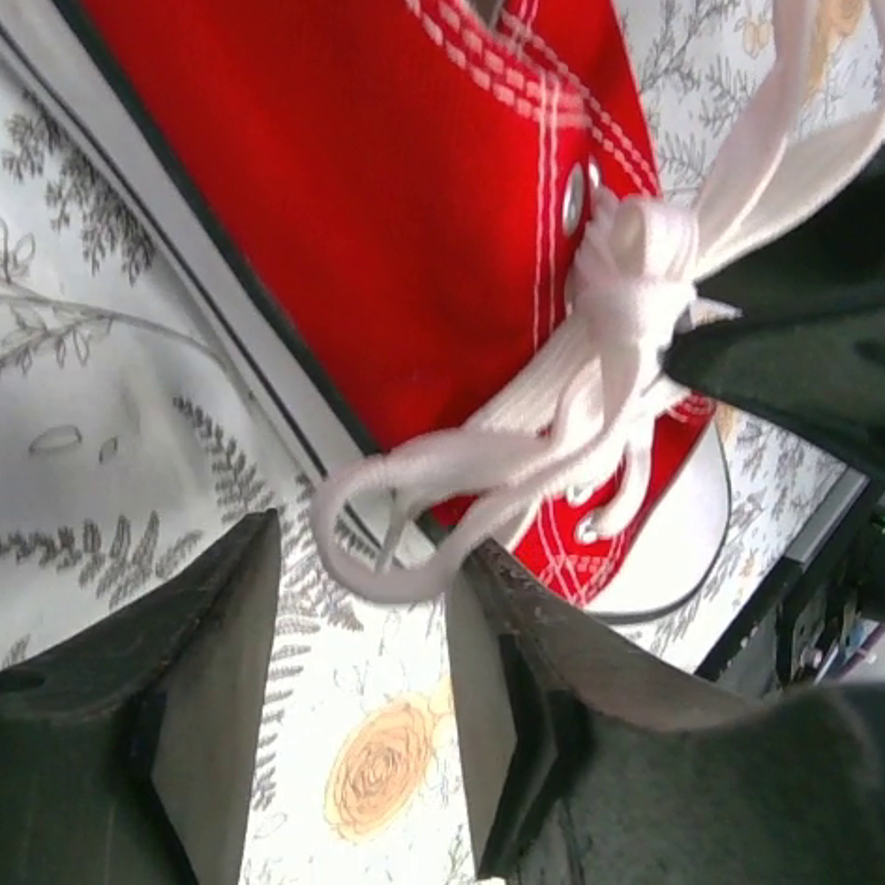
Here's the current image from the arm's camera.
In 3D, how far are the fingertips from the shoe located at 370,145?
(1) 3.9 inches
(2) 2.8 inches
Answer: (2) 2.8 inches
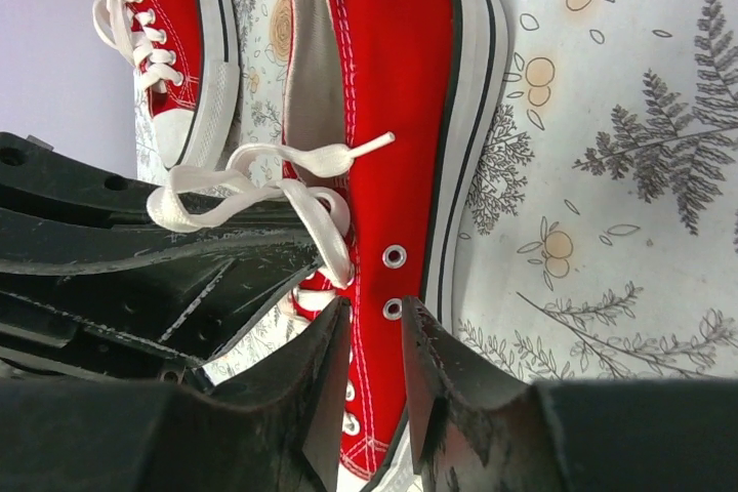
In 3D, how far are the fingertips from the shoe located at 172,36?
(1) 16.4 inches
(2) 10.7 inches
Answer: (2) 10.7 inches
